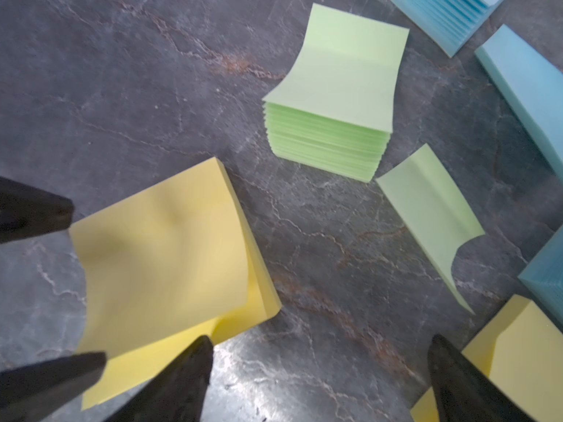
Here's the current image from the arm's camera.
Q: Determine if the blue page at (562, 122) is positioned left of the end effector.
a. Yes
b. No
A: b. No
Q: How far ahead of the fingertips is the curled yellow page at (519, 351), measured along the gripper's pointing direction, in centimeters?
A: 1.1 cm
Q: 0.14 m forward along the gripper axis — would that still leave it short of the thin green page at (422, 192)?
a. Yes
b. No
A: b. No
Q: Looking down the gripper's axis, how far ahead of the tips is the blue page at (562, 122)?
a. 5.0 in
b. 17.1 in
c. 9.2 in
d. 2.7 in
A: d. 2.7 in
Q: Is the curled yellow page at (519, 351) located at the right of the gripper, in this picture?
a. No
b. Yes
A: b. Yes
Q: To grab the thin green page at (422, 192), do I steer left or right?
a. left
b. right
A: b. right
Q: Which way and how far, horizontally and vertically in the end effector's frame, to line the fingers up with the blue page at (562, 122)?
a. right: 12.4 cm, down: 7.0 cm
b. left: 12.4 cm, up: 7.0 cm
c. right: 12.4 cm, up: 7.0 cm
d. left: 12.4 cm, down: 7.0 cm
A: c. right: 12.4 cm, up: 7.0 cm
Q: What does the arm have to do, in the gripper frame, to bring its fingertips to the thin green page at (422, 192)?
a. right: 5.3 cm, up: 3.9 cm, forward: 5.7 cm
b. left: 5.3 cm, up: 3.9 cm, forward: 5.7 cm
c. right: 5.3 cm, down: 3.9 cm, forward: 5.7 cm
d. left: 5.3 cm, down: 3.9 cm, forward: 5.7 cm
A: a. right: 5.3 cm, up: 3.9 cm, forward: 5.7 cm
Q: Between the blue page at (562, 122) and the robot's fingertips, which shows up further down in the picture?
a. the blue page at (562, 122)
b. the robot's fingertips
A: b. the robot's fingertips
